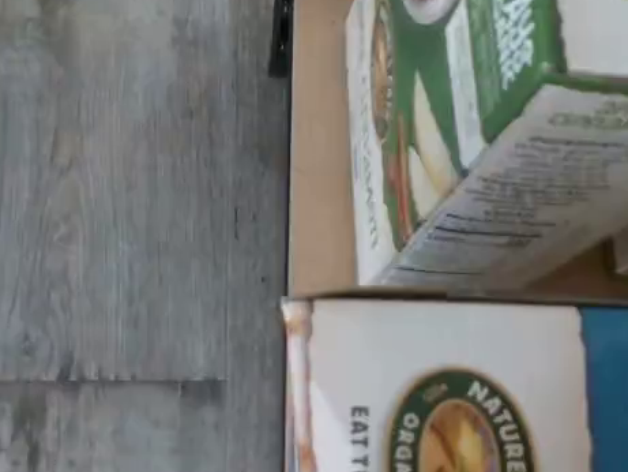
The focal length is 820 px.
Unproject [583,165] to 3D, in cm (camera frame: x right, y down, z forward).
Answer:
(6.2, -1.6, 19.4)

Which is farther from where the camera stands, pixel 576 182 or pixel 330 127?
pixel 330 127

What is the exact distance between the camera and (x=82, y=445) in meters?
0.395

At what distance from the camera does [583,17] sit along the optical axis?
15.9cm

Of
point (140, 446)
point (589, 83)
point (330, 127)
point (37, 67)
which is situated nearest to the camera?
point (589, 83)

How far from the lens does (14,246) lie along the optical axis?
421mm

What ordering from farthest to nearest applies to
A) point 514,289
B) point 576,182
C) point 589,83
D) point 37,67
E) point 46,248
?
point 37,67, point 46,248, point 514,289, point 576,182, point 589,83

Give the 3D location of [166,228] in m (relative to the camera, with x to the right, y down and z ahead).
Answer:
(-0.078, -0.004, 0.430)

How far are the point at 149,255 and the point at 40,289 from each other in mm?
58

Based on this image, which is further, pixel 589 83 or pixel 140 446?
pixel 140 446

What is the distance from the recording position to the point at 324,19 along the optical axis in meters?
0.382

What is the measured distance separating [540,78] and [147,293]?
11.69 inches

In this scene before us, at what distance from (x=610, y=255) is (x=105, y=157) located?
25.7cm

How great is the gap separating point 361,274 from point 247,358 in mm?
108

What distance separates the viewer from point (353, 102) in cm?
34.7

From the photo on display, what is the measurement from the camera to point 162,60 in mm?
458

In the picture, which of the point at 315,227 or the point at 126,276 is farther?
the point at 126,276

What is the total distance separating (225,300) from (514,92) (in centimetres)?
27.4

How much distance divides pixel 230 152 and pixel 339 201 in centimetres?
10.8

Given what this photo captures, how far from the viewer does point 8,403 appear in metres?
0.397

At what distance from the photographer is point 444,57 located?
0.211m

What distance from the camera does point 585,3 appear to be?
0.160 m

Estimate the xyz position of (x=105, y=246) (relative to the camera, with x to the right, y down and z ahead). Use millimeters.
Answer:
(-109, 5, 425)
